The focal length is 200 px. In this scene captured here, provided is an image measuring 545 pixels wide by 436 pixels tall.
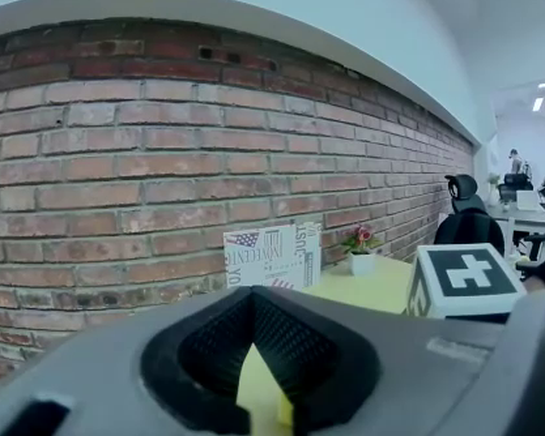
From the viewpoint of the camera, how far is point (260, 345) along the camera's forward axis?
0.336 feet

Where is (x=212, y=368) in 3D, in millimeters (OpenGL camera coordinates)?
(-24, -66, -73)

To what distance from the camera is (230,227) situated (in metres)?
0.465

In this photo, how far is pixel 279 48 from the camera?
1.535 feet

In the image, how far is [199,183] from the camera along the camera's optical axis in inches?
16.35

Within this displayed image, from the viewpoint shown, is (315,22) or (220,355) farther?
(315,22)

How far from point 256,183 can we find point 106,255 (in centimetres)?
38.8

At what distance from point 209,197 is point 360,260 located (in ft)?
1.473

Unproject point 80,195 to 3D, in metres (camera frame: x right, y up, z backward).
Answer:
(-0.391, 0.036, -0.291)

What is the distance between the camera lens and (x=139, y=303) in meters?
0.378

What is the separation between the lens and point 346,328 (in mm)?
72

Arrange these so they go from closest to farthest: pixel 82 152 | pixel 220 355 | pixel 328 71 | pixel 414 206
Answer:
1. pixel 220 355
2. pixel 82 152
3. pixel 328 71
4. pixel 414 206

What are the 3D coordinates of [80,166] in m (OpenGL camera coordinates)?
(-0.391, 0.097, -0.283)

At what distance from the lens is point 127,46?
27.7 centimetres

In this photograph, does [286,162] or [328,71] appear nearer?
[286,162]

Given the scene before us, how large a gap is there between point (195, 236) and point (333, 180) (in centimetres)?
44.7

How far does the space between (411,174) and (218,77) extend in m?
0.976

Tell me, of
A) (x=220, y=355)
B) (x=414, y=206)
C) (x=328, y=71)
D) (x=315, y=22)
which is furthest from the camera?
(x=414, y=206)

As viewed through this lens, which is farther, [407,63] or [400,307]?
[407,63]

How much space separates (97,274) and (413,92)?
4.245 feet

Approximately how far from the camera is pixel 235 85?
0.425 metres

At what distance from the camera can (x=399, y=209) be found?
851 millimetres

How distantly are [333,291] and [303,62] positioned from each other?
0.684m
